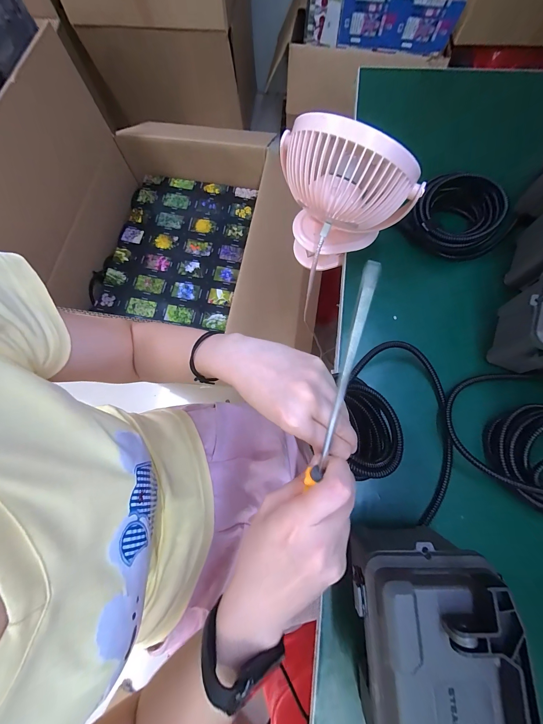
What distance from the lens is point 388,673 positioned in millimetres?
183

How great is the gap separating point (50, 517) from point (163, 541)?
196mm

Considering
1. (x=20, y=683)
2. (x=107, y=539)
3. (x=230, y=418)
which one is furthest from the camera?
(x=230, y=418)

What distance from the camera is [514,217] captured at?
38.6 centimetres

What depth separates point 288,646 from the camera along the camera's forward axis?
1.756 ft

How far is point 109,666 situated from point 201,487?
182mm

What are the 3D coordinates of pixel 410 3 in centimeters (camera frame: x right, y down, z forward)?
(43.3, -111.3, 85.4)

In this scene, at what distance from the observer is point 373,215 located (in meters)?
0.318

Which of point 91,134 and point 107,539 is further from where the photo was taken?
point 91,134

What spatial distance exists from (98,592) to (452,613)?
234 mm

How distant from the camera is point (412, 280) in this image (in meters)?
0.385

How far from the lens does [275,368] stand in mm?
225

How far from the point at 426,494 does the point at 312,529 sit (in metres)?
0.198

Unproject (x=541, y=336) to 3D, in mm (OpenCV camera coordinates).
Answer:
(266, -25, 271)

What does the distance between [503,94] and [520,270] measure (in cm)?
44.1

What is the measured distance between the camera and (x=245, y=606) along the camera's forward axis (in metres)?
0.199

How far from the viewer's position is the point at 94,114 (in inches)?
27.69

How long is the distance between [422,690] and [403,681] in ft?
0.037

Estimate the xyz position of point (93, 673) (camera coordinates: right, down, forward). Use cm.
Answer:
(-11.3, 19.8, 17.4)

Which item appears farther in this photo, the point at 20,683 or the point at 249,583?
the point at 249,583

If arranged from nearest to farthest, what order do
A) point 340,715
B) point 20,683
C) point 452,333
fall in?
point 20,683 → point 340,715 → point 452,333

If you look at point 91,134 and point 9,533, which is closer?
point 9,533

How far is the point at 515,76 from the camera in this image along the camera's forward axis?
19.49 inches
